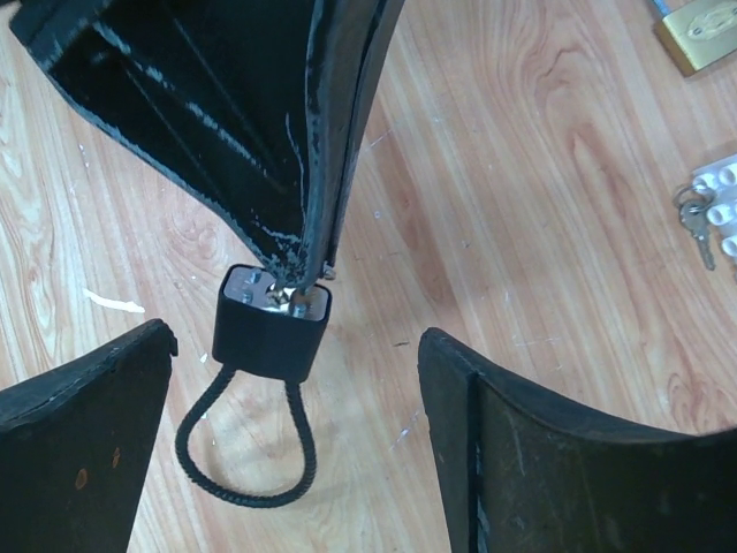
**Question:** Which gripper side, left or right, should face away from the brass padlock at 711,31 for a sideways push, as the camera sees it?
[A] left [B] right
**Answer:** [A]

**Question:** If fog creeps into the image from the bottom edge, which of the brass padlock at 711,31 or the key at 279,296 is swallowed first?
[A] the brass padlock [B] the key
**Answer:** [B]

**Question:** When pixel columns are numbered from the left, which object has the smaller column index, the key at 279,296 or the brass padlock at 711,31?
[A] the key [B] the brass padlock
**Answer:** [A]

